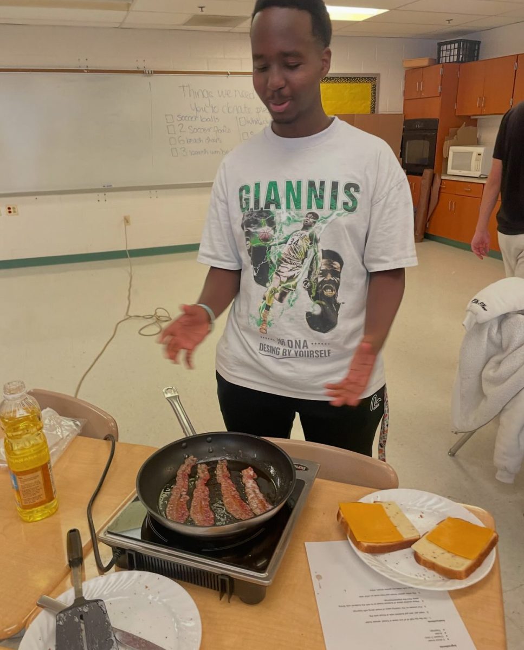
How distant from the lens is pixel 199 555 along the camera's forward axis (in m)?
0.74

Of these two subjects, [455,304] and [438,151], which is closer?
[455,304]

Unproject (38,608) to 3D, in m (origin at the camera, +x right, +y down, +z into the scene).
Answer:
(-0.34, 0.43, 0.77)

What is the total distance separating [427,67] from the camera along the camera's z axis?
5996mm

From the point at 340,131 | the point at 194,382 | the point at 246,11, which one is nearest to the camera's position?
the point at 340,131

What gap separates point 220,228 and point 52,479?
25.5 inches

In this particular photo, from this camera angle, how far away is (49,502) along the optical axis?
3.14 ft

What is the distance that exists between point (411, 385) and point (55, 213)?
417 cm

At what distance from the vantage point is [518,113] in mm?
2453

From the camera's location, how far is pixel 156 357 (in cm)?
331

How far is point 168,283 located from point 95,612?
423 centimetres

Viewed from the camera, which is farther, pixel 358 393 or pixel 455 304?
pixel 455 304

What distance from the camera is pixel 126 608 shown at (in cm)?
74

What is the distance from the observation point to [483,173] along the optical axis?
5.52 meters

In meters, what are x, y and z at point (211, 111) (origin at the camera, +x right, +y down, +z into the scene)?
(-0.55, -2.33, 5.60)

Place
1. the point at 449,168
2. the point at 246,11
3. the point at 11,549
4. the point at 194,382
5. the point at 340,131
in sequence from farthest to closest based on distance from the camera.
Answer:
1. the point at 449,168
2. the point at 246,11
3. the point at 194,382
4. the point at 340,131
5. the point at 11,549

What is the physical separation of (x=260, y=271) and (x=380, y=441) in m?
0.58

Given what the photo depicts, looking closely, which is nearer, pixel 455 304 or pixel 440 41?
pixel 455 304

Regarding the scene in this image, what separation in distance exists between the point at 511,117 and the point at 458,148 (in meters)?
3.46

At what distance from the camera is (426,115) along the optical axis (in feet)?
20.1

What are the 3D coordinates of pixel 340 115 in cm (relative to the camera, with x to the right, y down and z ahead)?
(92, -247, 607)

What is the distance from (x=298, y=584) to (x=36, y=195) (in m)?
5.33

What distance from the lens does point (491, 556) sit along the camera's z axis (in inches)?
31.6
